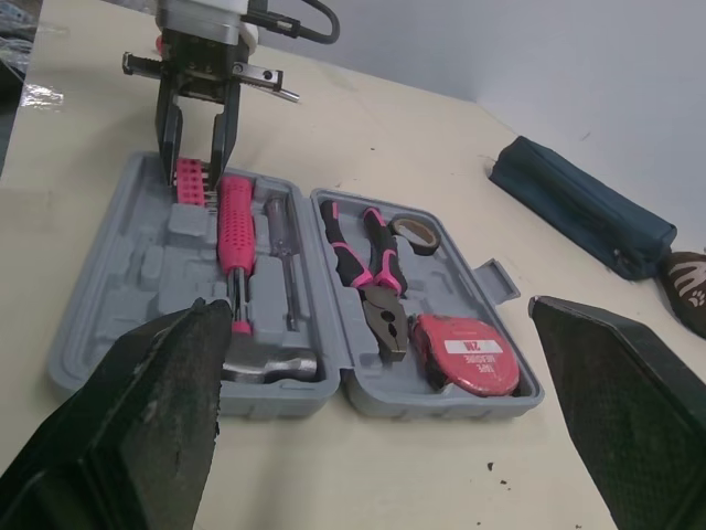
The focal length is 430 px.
Question: What's the camera depth reading for the spot at (149, 319)? Answer in a sentence.
Answer: It's about 0.205 m away.

Question: Identify whichever of the spot at (601, 421) and the spot at (368, 448) lies farther from the camera. Answer in a sentence.
Answer: The spot at (368, 448) is the farther one.

Question: Which one is more distant from the lens: the spot at (207, 182) or the spot at (207, 256)? Answer in a sentence.
Answer: That would be the spot at (207, 182).

